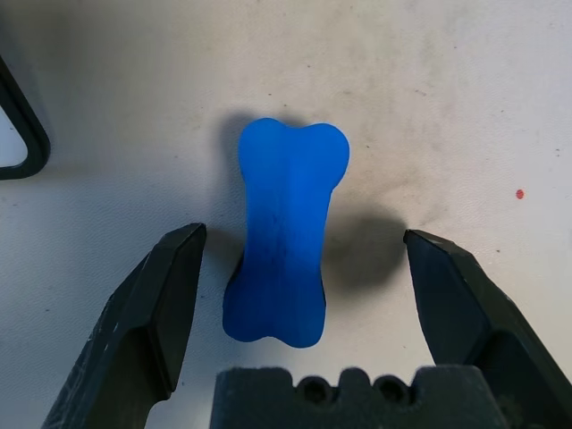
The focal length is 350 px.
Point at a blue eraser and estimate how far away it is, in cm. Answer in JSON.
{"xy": [292, 167], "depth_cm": 11.1}
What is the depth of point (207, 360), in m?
0.133
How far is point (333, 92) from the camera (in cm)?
12.3
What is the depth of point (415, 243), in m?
0.117
